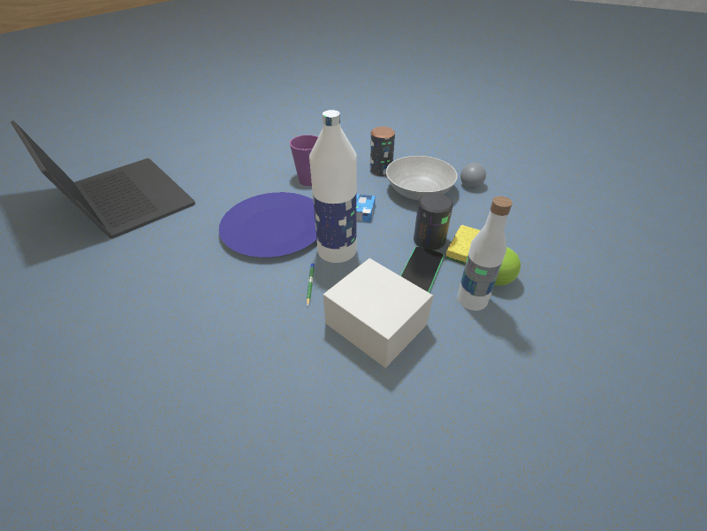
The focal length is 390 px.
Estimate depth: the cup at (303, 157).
39.7 inches

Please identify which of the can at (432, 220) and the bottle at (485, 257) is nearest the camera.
the bottle

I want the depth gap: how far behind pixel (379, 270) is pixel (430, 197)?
4.8 inches

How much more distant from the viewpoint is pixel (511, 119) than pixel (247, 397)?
30.7 inches

